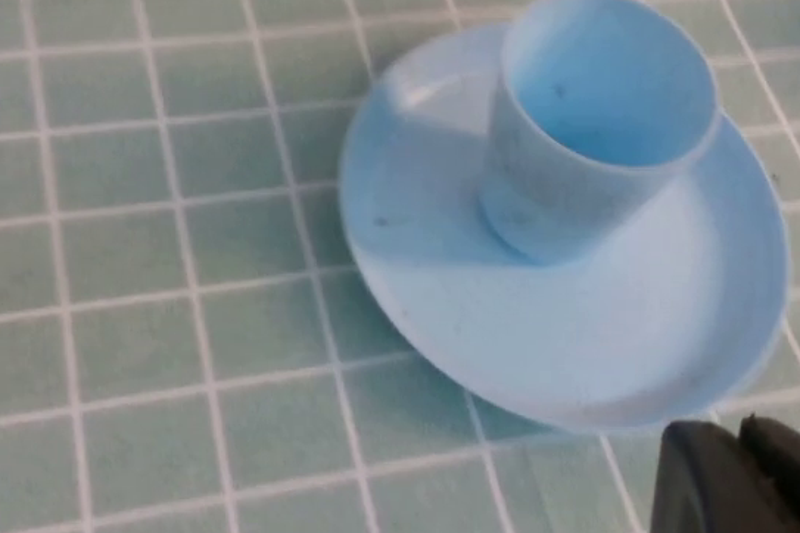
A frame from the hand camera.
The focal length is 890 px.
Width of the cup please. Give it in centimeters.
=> roughly 9.6cm
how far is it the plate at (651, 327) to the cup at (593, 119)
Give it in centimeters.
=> Close to 8.7cm.
